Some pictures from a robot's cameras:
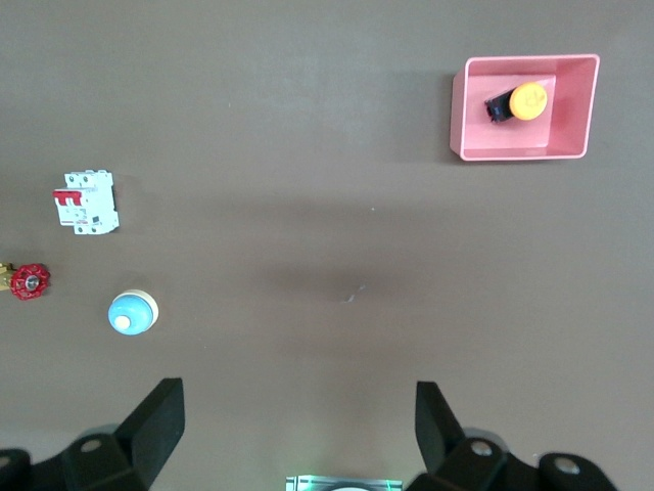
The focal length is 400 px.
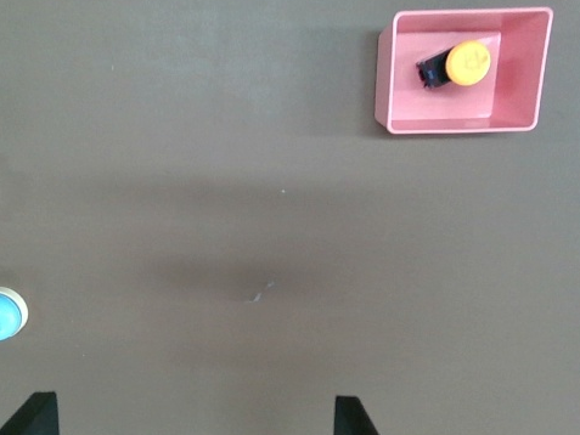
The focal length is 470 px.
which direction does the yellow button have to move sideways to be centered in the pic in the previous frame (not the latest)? Left.
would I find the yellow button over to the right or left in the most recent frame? Right.
